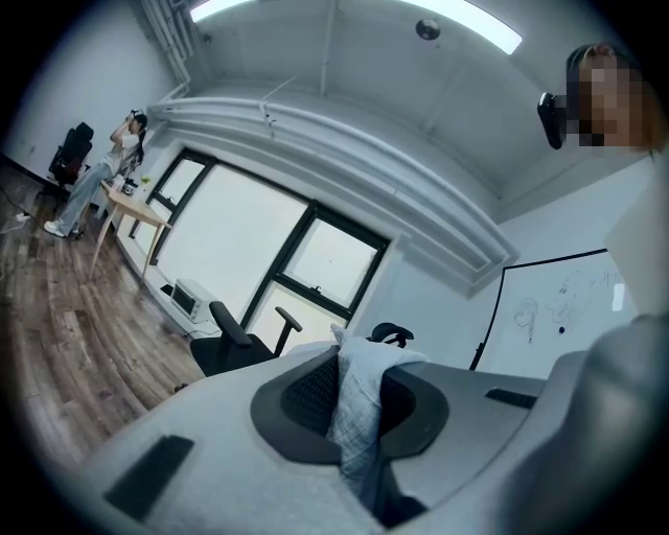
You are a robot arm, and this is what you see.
distance camera to the chair at (x=235, y=351): 0.74 m
the spot at (x=246, y=326) distance from lens: 1.38 m
depth reading for the spot at (x=332, y=288): 1.60 m
depth to the spot at (x=379, y=252): 1.65 m
